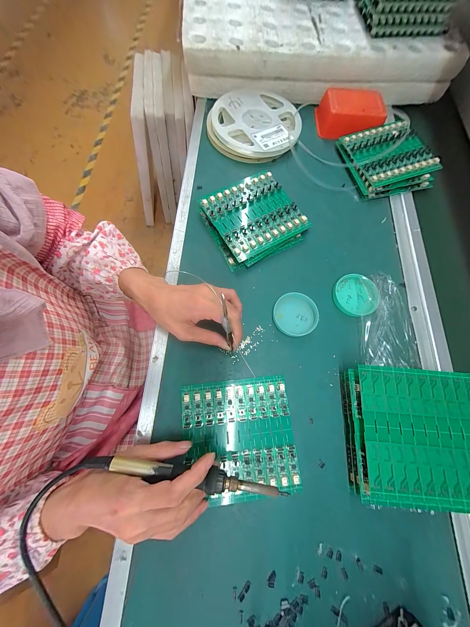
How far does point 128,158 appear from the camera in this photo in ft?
4.876

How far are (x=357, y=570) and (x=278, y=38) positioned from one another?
0.839 m

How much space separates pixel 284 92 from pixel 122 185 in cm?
151.9

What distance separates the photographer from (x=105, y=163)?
1.507 metres

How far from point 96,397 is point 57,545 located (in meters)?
0.161

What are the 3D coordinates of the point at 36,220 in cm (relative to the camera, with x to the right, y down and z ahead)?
(-23.0, -10.8, 23.8)

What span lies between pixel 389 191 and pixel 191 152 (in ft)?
2.544

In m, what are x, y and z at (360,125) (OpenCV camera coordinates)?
(0.250, -0.373, 0.409)

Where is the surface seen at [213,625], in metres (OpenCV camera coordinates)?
(-0.022, 0.316, 0.208)

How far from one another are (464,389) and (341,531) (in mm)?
223

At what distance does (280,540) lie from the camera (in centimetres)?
23.3

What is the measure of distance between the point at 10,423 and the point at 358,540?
38.6 centimetres

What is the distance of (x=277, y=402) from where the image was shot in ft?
0.900

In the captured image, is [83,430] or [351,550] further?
[83,430]

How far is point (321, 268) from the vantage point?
340mm

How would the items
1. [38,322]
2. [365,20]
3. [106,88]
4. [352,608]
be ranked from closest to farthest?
[38,322] → [352,608] → [365,20] → [106,88]

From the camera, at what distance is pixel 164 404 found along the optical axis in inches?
10.52

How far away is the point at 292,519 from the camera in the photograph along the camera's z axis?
0.239 metres

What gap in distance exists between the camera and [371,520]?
0.244 m

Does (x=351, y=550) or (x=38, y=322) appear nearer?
(x=38, y=322)

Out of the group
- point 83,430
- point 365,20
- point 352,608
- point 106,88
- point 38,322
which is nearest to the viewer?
point 38,322

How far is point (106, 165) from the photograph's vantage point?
1510mm

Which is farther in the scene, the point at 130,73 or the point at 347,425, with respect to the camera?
the point at 130,73
